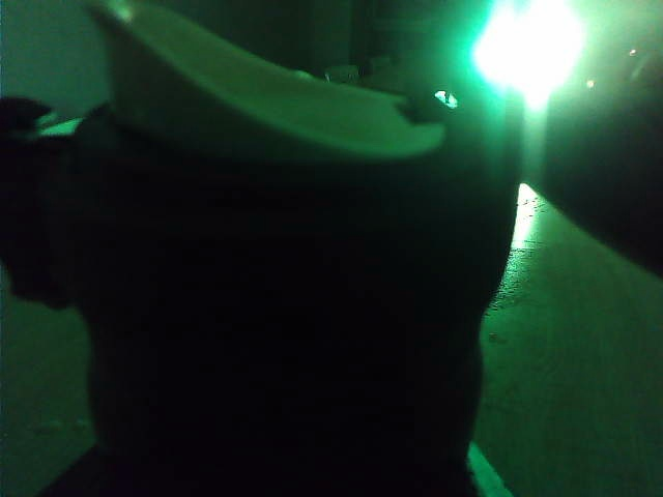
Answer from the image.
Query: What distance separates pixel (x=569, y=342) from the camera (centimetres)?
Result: About 39.4cm
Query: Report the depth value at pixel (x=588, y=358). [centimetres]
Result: About 37.3cm
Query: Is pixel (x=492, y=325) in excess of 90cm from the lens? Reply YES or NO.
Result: NO
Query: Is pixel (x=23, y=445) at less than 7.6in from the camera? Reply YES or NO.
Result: NO
